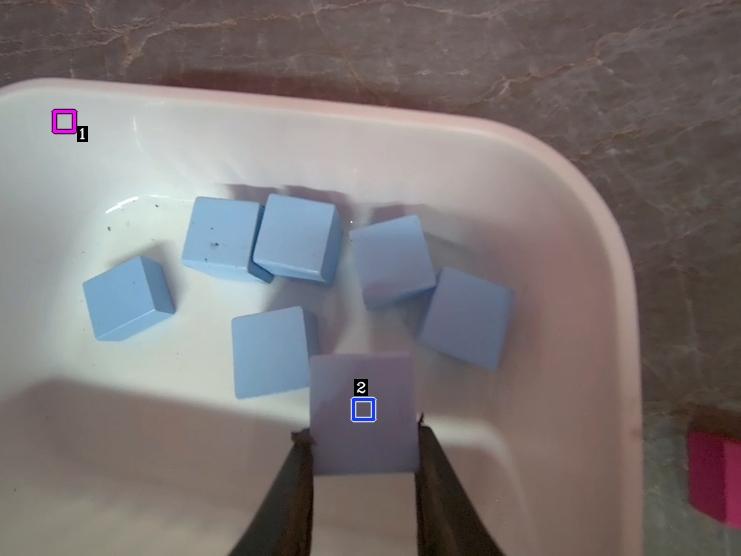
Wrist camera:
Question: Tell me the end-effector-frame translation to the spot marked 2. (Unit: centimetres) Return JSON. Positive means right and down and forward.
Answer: {"right_cm": 0.1, "down_cm": -1.7, "forward_cm": 0.0}

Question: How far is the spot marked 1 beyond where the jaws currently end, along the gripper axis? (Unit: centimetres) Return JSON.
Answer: {"result_cm": 7.2}

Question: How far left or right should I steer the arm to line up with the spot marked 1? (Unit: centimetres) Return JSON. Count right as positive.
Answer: {"right_cm": -11.8}

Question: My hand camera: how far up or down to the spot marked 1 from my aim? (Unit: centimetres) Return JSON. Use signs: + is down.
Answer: {"down_cm": -8.3}

